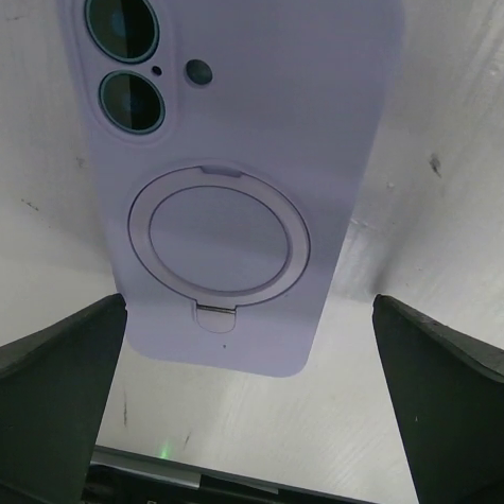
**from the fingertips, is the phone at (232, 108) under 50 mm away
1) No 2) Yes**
1

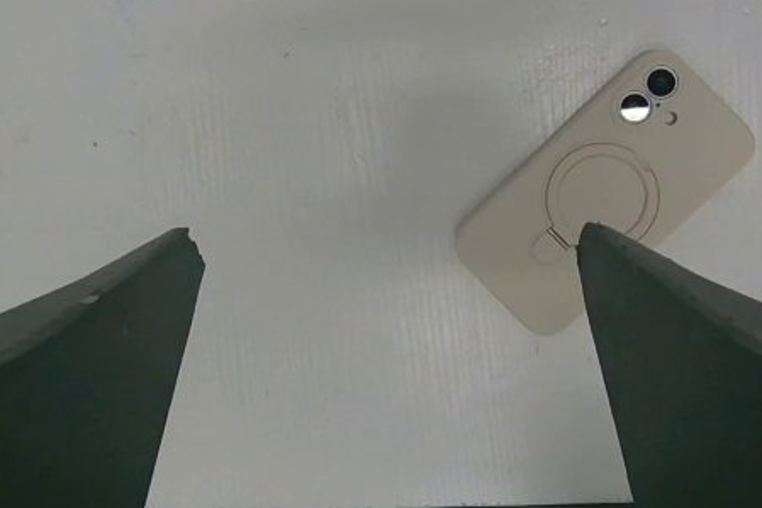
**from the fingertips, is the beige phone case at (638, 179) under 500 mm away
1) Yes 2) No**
1

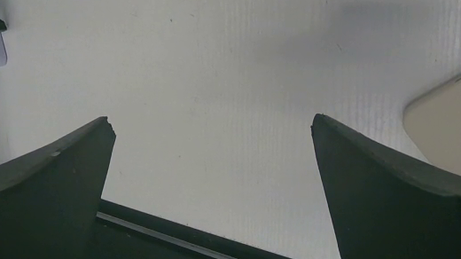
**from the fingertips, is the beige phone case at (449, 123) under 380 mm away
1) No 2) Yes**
2

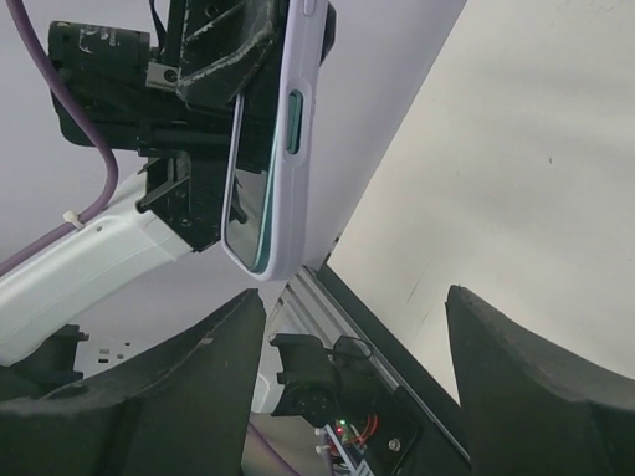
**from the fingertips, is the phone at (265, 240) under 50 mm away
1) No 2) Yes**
2

